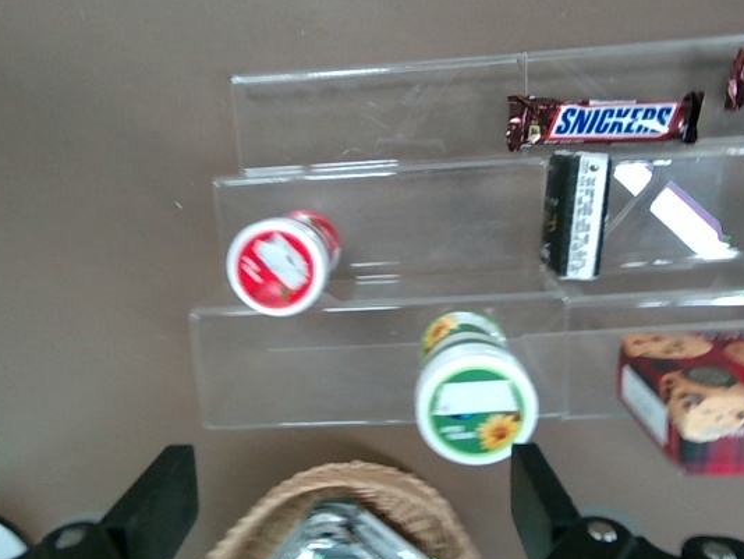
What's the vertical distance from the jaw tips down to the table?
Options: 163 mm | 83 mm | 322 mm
322 mm
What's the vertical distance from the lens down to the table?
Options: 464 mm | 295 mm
464 mm
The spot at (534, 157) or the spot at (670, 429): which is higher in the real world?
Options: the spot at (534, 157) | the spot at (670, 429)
the spot at (670, 429)
